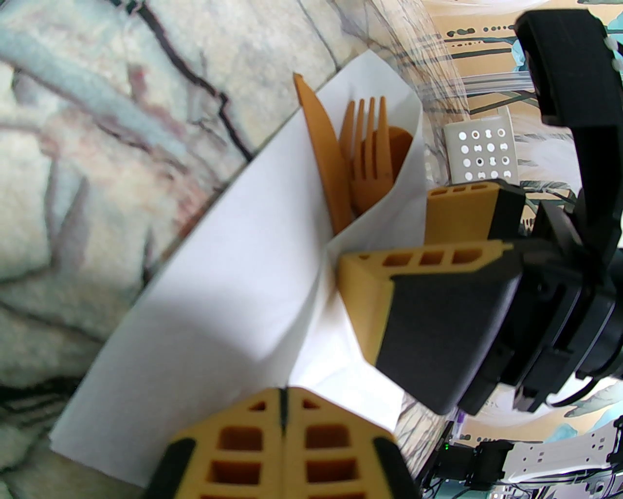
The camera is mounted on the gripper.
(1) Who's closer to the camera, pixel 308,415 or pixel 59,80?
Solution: pixel 59,80
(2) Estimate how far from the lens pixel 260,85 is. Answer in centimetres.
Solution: 9.6
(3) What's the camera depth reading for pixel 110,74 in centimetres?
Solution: 5.9
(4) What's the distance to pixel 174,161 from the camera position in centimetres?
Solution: 7.4
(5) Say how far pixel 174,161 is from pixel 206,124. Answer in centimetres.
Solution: 1.5
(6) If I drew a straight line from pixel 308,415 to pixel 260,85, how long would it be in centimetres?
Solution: 9.7
